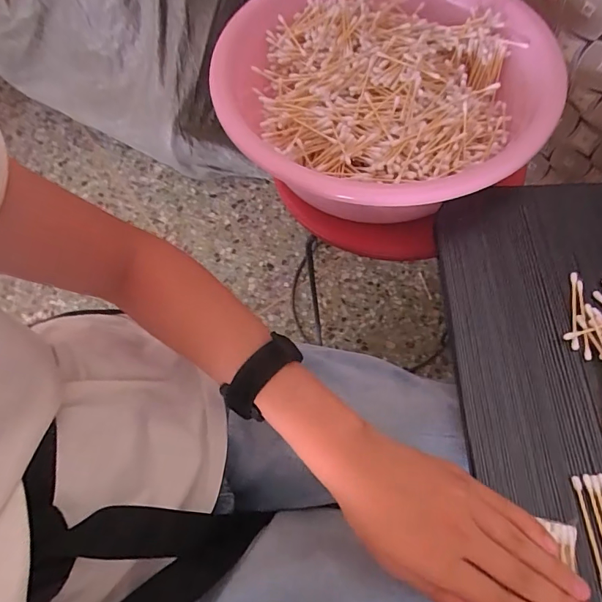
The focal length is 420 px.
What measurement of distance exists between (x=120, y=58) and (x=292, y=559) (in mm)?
947

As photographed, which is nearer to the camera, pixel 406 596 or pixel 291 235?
pixel 406 596

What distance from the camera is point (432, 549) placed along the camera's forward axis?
24.0 cm

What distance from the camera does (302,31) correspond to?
45.1cm

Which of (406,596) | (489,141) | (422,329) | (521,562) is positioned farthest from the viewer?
(422,329)

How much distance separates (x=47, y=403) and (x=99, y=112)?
3.078ft

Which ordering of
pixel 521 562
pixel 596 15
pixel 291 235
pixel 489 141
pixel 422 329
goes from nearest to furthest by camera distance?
1. pixel 521 562
2. pixel 489 141
3. pixel 596 15
4. pixel 422 329
5. pixel 291 235

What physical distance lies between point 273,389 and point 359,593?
0.16m

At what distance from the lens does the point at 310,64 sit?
451 mm

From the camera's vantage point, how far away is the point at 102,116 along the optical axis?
40.28 inches

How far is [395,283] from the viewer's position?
916 millimetres

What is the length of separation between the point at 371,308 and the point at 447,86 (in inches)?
20.56

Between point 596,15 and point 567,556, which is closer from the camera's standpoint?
point 567,556

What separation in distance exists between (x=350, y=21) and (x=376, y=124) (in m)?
0.12

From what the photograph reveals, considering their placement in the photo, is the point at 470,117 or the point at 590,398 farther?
the point at 470,117

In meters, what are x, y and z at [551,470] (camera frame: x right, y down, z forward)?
(0.180, 0.121, 0.290)

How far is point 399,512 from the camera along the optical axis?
24.8 cm

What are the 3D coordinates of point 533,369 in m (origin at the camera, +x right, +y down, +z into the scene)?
(0.184, 0.054, 0.321)

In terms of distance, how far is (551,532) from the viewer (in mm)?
260

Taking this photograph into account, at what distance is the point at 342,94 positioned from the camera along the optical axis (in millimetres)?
438

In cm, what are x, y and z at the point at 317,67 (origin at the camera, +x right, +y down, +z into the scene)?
(1.9, -25.0, 45.0)

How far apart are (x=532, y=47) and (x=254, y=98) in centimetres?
30.5

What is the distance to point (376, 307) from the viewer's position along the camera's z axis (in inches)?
35.33
